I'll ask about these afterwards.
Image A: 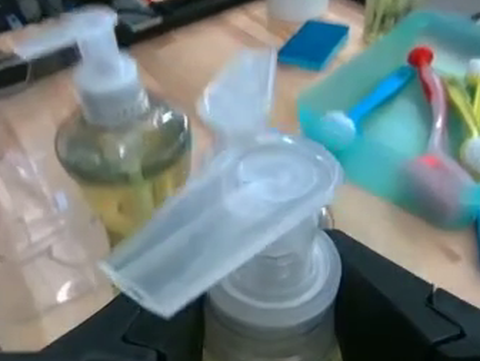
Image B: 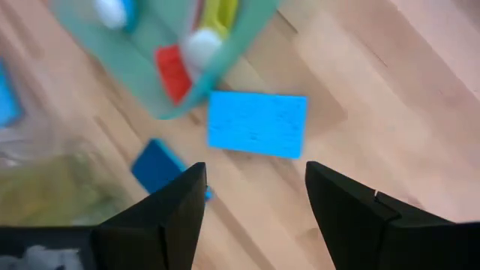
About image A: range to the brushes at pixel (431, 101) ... 50.9 cm
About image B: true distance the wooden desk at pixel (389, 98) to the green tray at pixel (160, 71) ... 22.8 cm
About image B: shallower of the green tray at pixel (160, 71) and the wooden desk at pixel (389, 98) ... the wooden desk
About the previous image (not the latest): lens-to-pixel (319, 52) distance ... 60.7 cm
